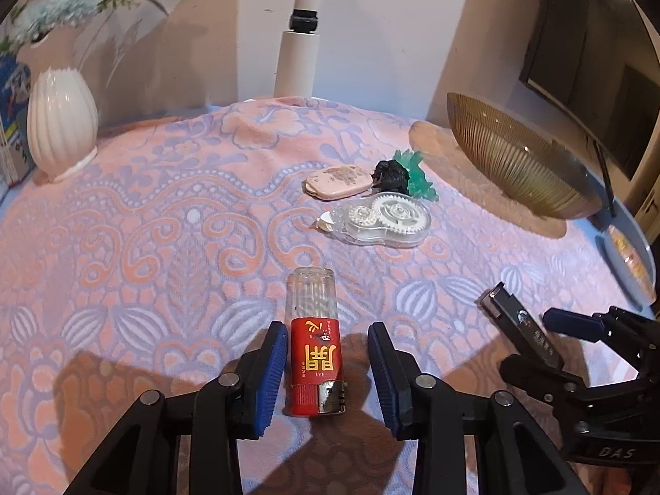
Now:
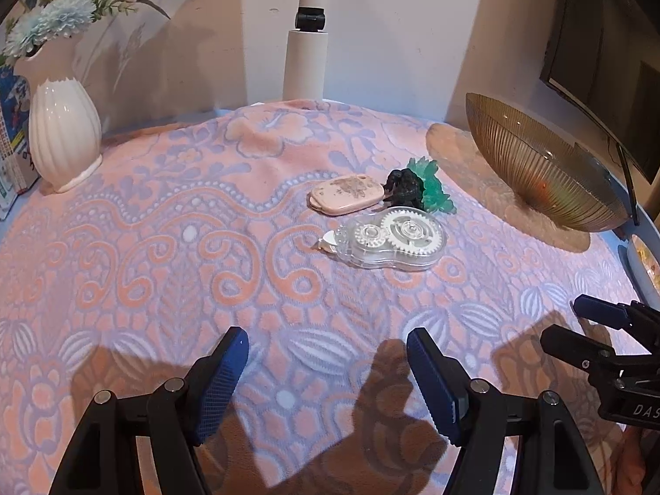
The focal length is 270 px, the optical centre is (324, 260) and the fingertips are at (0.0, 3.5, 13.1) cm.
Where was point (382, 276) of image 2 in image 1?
[375, 252]
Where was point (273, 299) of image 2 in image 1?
[277, 271]
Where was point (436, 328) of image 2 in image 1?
[425, 297]
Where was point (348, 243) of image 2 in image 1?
[344, 222]
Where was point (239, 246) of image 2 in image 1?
[242, 226]
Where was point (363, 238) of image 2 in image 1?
[356, 217]
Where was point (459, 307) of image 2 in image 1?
[445, 280]
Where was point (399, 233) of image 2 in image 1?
[388, 214]
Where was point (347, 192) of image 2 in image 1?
[340, 179]
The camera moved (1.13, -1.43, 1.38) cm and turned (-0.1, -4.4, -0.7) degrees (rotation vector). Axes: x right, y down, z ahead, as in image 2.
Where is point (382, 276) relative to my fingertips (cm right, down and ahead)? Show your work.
In image 1: (375, 252)
Lens distortion: small
With the camera's turn undone = (375, 252) rotated by (0.1, 4.4, 0.7) degrees = (397, 252)
Disparity in y = 252 − 276 = -24 px
Pixels from centre = 252 − 260 = -8 px
Depth = (focal length × move down − pixels from centre × move ahead) ÷ disparity = (270 × (-1.43) − (-8) × 1.38) ÷ (-24) = (-386.1 − (-11.04)) ÷ (-24) = -375.06 ÷ (-24) = 15.6 cm
Right of the camera = (x − centre x) × depth ÷ focal length = (382 − 324) × 15.6 ÷ 270 = 3.4 cm
Down from the camera = (y − centre y) × depth ÷ focal length = (276 − 260) × 15.6 ÷ 270 = 0.9 cm
From the fingertips = (right, down, depth) − fingertips = (3.4, 0.9, 15.6) − (0.0, 3.5, 13.1) = (3.4, -2.6, 2.5) cm
Between the fingers? no
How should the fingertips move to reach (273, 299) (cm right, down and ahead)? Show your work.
In image 1: (277, 271)
Lens distortion: small
With the camera's turn undone = (277, 271) rotated by (0.1, 4.4, 0.7) degrees = (298, 270)
Disparity in y = 270 − 299 = -29 px
Pixels from centre = 270 − 260 = 10 px
Depth = (focal length × move down − pixels from centre × move ahead) ÷ disparity = (270 × (-1.43) − 10 × 1.38) ÷ (-29) = (-386.1 − 13.8) ÷ (-29) = -399.9 ÷ (-29) = 13.8 cm
Right of the camera = (x − centre x) × depth ÷ focal length = (273 − 324) × 13.8 ÷ 270 = -2.6 cm
Down from the camera = (y − centre y) × depth ÷ focal length = (299 − 260) × 13.8 ÷ 270 = 2.0 cm
From the fingertips = (right, down, depth) − fingertips = (-2.6, 2.0, 13.8) − (0.0, 3.5, 13.1) = (-2.6, -1.5, 0.7) cm
Between the fingers? maybe
